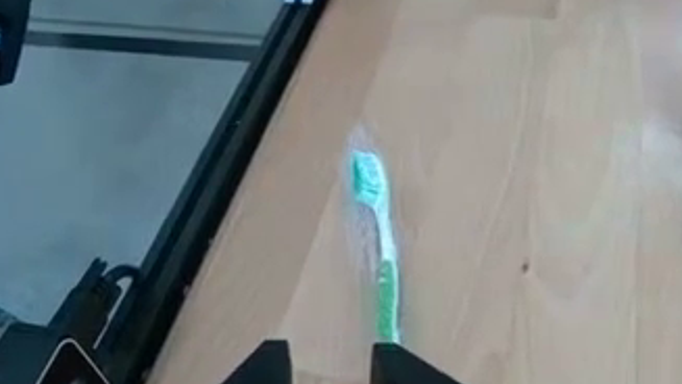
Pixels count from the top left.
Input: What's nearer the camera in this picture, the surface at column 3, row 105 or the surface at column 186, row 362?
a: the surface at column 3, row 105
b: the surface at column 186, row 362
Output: b
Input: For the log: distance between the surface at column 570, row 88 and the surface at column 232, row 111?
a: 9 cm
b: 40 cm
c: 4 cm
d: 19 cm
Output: d
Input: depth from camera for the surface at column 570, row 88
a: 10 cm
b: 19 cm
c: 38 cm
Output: c
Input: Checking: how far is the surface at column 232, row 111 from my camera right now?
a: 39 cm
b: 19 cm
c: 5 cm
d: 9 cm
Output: a
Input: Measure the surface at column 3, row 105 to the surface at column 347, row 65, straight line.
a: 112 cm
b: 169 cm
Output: b
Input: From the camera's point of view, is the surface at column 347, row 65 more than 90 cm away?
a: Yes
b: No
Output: b
